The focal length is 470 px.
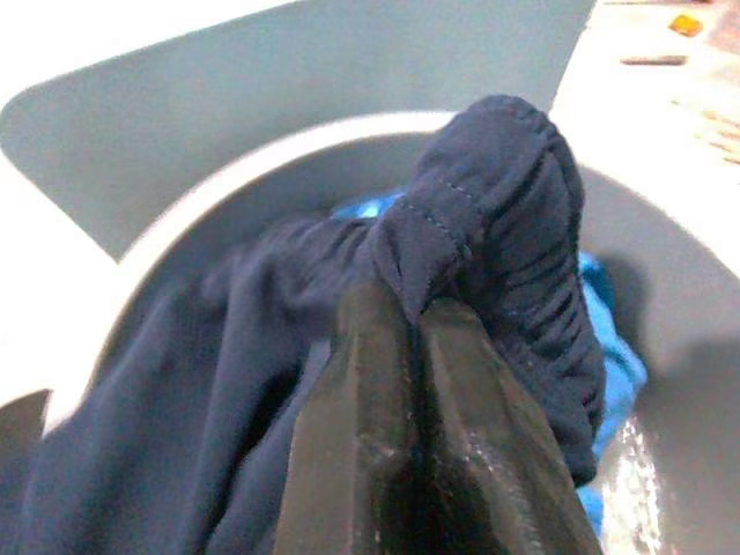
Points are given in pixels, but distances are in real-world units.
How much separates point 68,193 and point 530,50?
0.998 ft

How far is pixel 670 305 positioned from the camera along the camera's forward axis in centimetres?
25.2

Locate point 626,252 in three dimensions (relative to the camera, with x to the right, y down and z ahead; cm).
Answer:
(13.7, -1.3, 25.8)

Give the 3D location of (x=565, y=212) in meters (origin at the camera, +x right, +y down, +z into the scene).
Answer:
(0.042, -0.014, 0.104)

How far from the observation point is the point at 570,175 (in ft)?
0.34

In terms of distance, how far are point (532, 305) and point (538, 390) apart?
21 mm

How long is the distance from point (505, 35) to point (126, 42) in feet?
0.75

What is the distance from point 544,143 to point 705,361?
213mm

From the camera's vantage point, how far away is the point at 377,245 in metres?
0.09

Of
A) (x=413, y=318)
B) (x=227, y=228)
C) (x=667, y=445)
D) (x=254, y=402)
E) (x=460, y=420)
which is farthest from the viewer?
(x=667, y=445)

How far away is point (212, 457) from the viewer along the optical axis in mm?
104

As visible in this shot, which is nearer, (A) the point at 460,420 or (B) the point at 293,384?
(A) the point at 460,420

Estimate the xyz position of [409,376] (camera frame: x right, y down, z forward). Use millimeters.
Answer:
(5, 14, 65)

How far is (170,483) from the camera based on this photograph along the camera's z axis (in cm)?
10.8

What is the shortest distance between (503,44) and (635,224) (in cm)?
15.4

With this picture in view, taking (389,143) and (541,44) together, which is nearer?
(389,143)

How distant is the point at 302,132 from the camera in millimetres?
279

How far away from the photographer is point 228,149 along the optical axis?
0.26 m

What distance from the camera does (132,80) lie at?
0.22 m

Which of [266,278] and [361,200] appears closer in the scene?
[266,278]

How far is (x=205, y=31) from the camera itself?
0.22 meters

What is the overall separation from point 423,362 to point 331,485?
24mm

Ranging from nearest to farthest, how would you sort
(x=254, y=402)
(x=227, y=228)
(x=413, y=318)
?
(x=413, y=318), (x=254, y=402), (x=227, y=228)
